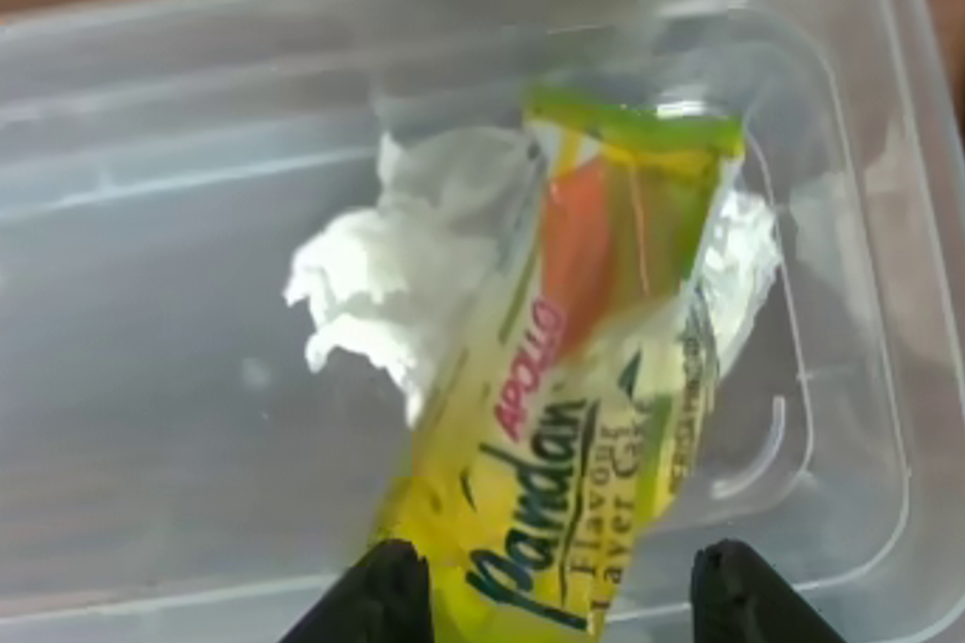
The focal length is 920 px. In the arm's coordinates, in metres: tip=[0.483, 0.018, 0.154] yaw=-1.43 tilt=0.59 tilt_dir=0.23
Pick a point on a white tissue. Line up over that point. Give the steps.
White tissue: pixel (393, 266)
Going straight down, the gripper lands at: (581, 465)
Offset right in the image ≈ -0.048 m
Offset up in the image ≈ 0.051 m
Image right, in the arm's axes = (cos(yaw), sin(yaw)) = (cos(-1.43), sin(-1.43)) = (0.140, -0.990)
Image up, in the arm's axes = (-sin(yaw), cos(yaw)) = (0.990, 0.140)
Move = offset right · image right + offset up · image up = -0.048 · (0.140, -0.990) + 0.051 · (0.990, 0.140) = (0.044, 0.055) m
Goal = tip + move = (0.483, 0.018) + (0.044, 0.055) = (0.527, 0.073) m
Distance to move = √(0.044² + 0.055²) = 0.070 m
Lined up before the move (within 0.02 m)? 0.070 ≥ 0.02, so no
